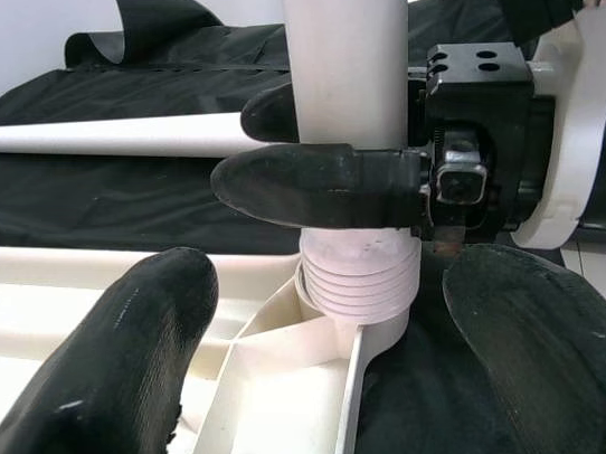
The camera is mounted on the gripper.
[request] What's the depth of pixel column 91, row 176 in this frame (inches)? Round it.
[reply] about 15in
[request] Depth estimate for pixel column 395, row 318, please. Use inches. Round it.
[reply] about 8in
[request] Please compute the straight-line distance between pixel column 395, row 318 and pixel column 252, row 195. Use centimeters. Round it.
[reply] about 9cm
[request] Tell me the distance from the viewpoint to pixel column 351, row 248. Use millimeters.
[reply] about 168mm
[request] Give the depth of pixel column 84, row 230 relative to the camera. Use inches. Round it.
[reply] about 12in
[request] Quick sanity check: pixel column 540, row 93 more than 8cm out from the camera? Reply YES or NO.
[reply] YES
